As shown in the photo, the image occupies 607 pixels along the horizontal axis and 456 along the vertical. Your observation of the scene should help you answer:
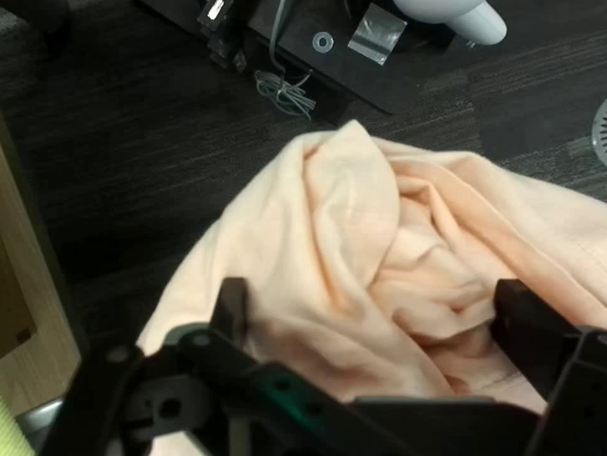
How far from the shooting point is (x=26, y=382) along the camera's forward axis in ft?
1.768

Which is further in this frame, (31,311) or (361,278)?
(31,311)

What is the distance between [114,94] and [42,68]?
197 millimetres

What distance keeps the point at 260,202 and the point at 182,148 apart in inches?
44.88

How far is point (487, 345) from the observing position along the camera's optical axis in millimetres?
163

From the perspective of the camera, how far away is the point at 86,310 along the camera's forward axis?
1.290m

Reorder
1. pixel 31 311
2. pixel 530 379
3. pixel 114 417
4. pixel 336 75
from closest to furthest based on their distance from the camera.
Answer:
pixel 114 417 < pixel 530 379 < pixel 336 75 < pixel 31 311

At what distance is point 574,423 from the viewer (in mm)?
82

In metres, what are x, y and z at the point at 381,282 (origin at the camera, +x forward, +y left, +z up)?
(0.161, -0.027, -0.019)

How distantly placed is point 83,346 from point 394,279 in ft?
1.677

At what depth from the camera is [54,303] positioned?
531mm

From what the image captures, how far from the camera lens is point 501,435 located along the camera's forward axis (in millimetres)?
88

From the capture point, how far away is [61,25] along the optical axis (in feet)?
3.675

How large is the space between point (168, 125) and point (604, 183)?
1.215 metres

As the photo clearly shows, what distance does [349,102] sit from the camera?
1233mm

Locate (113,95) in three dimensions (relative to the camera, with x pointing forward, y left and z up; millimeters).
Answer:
(1212, 505, 352)

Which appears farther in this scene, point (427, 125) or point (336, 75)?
point (427, 125)

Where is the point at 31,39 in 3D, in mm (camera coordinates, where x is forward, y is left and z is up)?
(1181, 708, 491)

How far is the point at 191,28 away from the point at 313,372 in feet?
3.807

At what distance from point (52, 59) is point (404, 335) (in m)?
1.337

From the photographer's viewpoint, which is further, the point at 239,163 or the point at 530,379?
the point at 239,163

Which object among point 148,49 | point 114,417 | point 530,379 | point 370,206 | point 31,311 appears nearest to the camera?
point 114,417

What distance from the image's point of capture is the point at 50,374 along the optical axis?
1.773 ft
